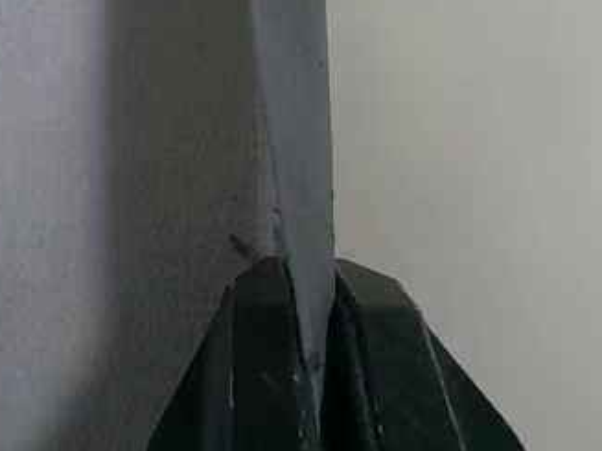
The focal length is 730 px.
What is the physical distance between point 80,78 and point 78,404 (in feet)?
0.175

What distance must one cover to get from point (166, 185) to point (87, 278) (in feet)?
0.060

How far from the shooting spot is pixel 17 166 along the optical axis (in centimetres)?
10.8

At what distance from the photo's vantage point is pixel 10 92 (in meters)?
0.113

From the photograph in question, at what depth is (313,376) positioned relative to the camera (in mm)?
75

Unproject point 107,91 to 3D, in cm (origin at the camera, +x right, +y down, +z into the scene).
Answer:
(-3.1, -2.2, 11.5)

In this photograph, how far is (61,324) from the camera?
97 mm

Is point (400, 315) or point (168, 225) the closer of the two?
point (400, 315)

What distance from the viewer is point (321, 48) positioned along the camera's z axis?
0.089 metres

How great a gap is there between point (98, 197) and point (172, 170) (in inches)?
0.46

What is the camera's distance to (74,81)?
11.5 cm

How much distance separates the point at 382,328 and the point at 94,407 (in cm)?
4.2

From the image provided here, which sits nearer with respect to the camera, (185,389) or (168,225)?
(185,389)

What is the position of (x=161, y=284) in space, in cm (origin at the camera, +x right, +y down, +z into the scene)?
(-2.0, 0.8, 10.1)

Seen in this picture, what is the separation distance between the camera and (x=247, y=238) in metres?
0.106

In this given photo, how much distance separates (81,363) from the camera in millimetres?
95

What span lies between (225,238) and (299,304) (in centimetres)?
3.0

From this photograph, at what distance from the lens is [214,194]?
0.352ft

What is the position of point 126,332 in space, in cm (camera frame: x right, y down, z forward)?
(-2.4, 1.5, 9.8)
